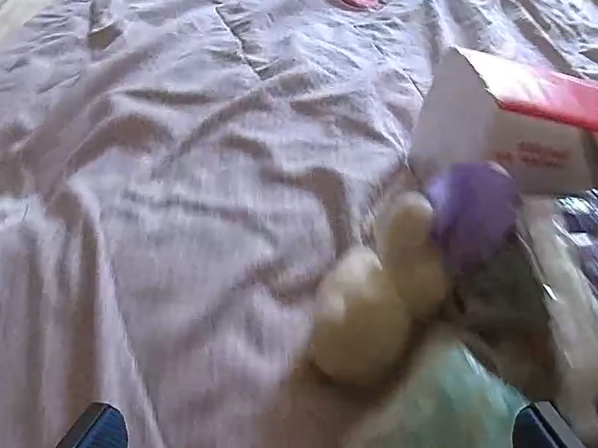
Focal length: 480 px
The cream plush toy seen at column 368, row 304 has a depth from the camera of 16 cm.
The longest measurement of the cream plush toy seen at column 368, row 304 is around 6 cm.
The physical width of the cream plush toy seen at column 368, row 304 comes out to 4 cm.
